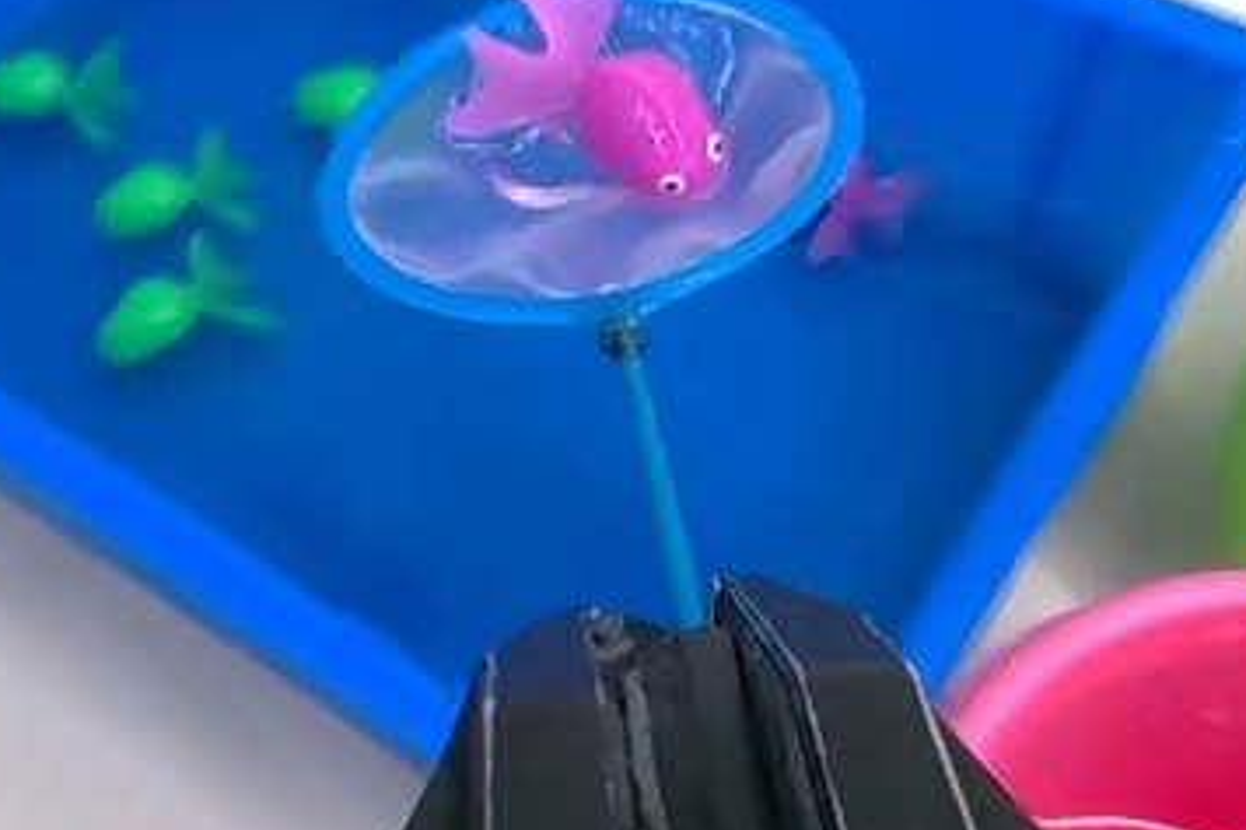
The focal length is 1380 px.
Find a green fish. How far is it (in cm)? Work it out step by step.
Position in the image: (159, 309)
Edge pixels: (132, 367), (240, 278)
Apparent span = √((240 - 132)² + (367 - 278)²) = 140 px
Physical span ≈ 3.2 cm
Distance from the camera = focal length × physical span / apparent span = 1380 × 3.2 / 140 = 31.5 cm
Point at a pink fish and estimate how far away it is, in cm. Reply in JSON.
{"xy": [642, 117], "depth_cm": 20.2}
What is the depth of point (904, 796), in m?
0.064
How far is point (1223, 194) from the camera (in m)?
0.227
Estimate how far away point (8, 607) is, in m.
0.299
